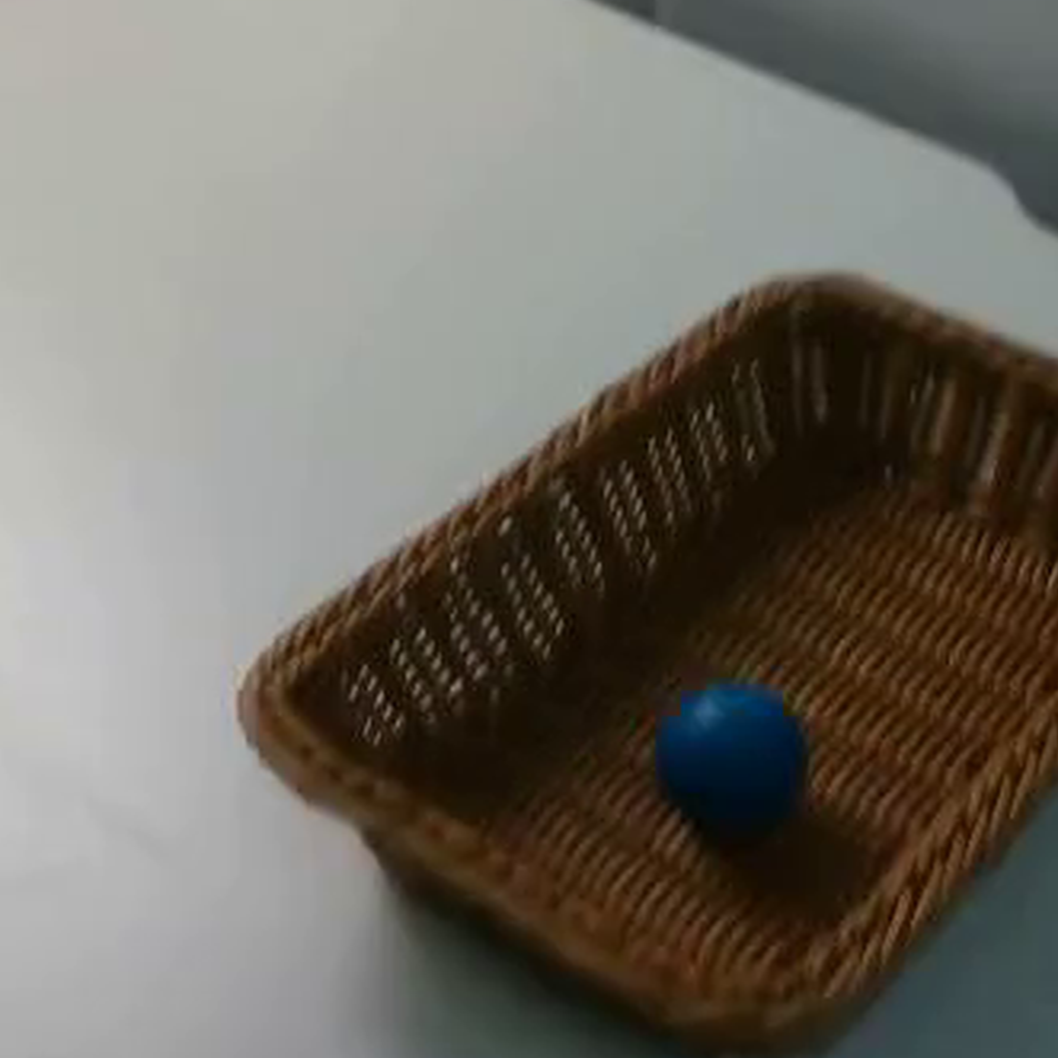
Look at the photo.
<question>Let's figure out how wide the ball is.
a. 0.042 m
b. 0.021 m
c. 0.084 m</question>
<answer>a</answer>
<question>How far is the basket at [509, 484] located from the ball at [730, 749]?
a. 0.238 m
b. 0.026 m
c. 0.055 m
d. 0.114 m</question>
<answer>d</answer>
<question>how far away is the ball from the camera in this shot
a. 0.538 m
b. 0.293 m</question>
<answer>a</answer>
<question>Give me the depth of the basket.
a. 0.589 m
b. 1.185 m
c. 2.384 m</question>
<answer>a</answer>
